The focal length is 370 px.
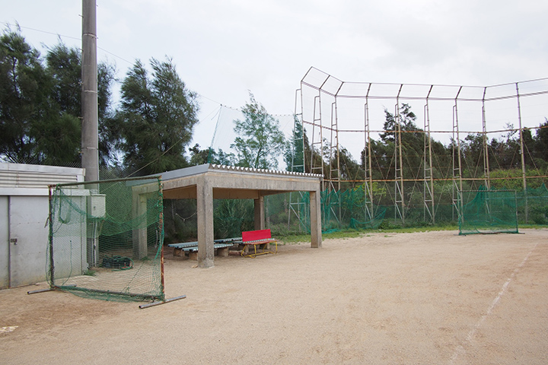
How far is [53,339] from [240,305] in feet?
8.72

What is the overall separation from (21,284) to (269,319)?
6397 mm

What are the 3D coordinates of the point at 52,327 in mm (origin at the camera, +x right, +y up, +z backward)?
(-3190, -2085, -5297)

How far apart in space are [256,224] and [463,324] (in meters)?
12.6

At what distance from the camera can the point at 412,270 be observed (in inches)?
347

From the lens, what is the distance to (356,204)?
23062mm

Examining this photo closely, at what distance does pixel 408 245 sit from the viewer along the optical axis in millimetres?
14109

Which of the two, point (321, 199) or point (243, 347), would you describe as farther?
point (321, 199)

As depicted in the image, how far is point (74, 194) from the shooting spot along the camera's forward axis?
9.36 meters

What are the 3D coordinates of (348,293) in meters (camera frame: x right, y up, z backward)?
(1.35, -2.02, -6.71)

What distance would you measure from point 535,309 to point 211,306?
4878 mm

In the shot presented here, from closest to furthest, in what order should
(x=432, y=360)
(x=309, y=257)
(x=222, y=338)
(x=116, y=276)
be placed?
1. (x=432, y=360)
2. (x=222, y=338)
3. (x=116, y=276)
4. (x=309, y=257)

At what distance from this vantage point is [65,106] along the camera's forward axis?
1562 cm

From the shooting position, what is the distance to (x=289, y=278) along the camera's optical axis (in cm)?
831

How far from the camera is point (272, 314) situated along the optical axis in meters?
5.49

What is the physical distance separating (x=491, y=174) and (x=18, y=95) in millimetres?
29404

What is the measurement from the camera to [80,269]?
935 centimetres

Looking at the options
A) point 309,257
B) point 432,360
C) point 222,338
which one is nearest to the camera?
point 432,360

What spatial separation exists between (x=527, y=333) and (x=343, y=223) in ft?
59.8

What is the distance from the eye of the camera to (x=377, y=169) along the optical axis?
107 ft

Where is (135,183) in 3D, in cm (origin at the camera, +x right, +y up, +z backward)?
(-522, -4, -1385)

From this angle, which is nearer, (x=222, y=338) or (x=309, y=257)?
(x=222, y=338)
